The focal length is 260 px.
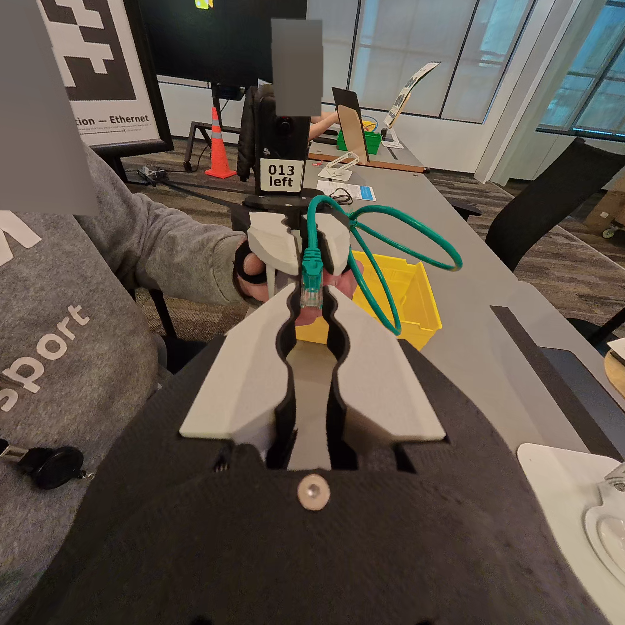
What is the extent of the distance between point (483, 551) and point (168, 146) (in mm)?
776

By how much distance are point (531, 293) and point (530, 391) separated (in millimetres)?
381

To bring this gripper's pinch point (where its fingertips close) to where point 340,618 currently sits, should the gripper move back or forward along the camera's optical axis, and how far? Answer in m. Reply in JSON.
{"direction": "back", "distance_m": 0.116}

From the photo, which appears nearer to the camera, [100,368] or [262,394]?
[262,394]

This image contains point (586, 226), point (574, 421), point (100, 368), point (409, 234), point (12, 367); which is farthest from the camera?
point (586, 226)

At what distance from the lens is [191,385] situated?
0.075 metres

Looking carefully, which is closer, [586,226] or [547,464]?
[547,464]

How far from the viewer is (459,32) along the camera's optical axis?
11.903 feet

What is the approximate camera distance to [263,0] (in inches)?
98.61

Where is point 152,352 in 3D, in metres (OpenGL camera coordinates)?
(-0.215, -0.054, -0.352)

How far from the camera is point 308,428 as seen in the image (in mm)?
379

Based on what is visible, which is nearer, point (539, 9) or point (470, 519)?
point (470, 519)

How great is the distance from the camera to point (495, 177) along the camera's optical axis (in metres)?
4.497

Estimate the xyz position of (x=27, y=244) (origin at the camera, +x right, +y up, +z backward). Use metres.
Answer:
(-0.242, 0.058, -0.223)

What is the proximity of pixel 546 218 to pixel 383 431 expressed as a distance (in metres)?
1.320

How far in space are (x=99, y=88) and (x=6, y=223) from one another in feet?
1.447

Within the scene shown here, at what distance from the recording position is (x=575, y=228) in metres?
3.222

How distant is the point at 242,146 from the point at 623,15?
529.4 cm

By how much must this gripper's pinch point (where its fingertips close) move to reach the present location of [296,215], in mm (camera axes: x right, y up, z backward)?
(-14, 69, -73)

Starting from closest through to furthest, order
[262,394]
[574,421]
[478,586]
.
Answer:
[478,586] → [262,394] → [574,421]

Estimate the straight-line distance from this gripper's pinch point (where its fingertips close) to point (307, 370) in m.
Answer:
0.323

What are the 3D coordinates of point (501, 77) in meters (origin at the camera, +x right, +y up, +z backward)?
(2.813, 3.502, -3.904)

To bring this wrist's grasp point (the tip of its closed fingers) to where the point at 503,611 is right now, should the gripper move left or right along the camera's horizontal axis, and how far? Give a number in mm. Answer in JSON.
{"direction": "right", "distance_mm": 27}

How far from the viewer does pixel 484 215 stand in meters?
3.235

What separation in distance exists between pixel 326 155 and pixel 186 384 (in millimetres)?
1890

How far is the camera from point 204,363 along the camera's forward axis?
83 mm

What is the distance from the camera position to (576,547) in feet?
0.994
